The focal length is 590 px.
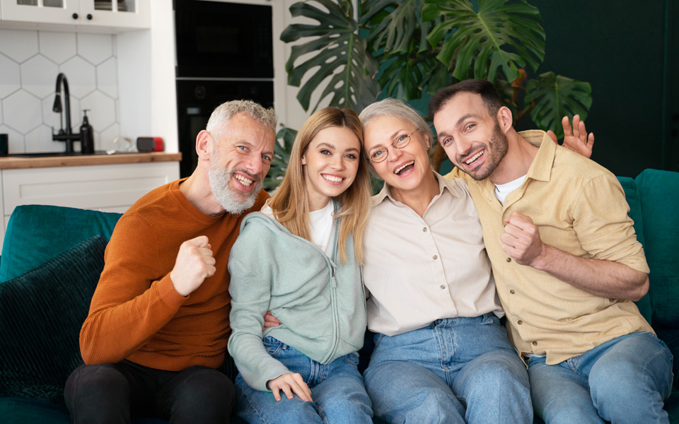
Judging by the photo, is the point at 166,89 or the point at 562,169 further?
the point at 166,89

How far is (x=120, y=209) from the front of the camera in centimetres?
378

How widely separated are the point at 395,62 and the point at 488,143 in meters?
1.04

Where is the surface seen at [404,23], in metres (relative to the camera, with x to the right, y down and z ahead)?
(0.28, -0.82, 2.59)

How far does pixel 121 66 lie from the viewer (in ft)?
14.0

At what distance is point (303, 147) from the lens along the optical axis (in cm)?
184

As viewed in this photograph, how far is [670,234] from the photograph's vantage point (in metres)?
2.13

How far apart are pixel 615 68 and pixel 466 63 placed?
2.89 metres

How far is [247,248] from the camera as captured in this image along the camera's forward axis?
5.53 feet

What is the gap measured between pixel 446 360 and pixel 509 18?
1407 millimetres

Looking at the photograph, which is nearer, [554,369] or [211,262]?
[211,262]

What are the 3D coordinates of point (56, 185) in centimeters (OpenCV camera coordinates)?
(-168, -16, 352)

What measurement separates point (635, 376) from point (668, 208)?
0.87m

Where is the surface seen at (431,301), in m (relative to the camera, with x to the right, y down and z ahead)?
(0.27, 0.27, 1.78)

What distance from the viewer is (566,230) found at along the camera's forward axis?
1764 mm

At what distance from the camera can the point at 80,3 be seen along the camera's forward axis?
3732 mm

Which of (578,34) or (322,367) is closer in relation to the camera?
(322,367)

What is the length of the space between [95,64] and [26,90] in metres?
0.49

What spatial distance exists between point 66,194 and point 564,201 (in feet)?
9.57

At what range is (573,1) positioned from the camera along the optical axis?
431 cm

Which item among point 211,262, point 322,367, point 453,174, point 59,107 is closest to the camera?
point 211,262

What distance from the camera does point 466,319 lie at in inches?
70.8

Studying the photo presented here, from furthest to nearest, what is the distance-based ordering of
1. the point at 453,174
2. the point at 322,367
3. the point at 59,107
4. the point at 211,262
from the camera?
the point at 59,107
the point at 453,174
the point at 322,367
the point at 211,262
